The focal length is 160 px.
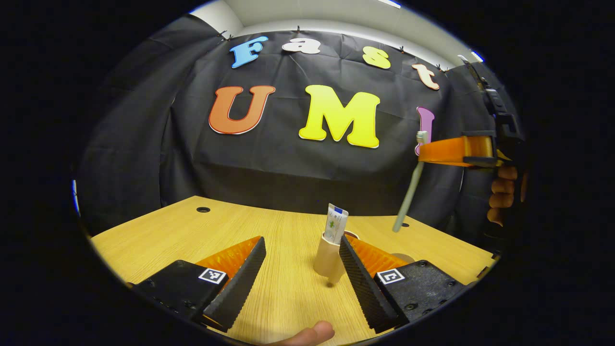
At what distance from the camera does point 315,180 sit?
578 millimetres

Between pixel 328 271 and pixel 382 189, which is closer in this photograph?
pixel 328 271

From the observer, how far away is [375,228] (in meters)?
0.479

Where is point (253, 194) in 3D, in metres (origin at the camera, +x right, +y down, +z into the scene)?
(-0.205, 0.085, 0.568)

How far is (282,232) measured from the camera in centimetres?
40.0

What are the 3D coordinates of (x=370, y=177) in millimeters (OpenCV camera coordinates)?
(266, 7, 596)

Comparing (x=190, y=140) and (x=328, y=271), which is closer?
(x=328, y=271)

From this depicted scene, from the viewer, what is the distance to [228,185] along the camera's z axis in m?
0.553

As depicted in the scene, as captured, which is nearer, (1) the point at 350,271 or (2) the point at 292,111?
(1) the point at 350,271

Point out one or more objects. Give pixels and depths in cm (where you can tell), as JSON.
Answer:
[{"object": "toothpaste tube", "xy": [335, 224], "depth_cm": 22.8}, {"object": "round coaster", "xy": [404, 257]}, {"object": "white toothbrush", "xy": [409, 196], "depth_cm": 17.1}, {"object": "wooden desktop", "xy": [192, 235], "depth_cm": 26.5}, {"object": "beige cup", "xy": [328, 257], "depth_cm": 22.3}]

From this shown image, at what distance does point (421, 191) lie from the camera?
0.610 metres

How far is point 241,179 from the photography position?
0.554 meters

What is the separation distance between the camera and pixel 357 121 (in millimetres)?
571

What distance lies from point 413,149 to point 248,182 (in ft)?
2.447

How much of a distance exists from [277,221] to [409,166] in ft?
2.065

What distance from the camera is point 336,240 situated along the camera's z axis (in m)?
0.225

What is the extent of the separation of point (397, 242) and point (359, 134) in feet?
1.558

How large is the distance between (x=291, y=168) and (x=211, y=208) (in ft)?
1.105
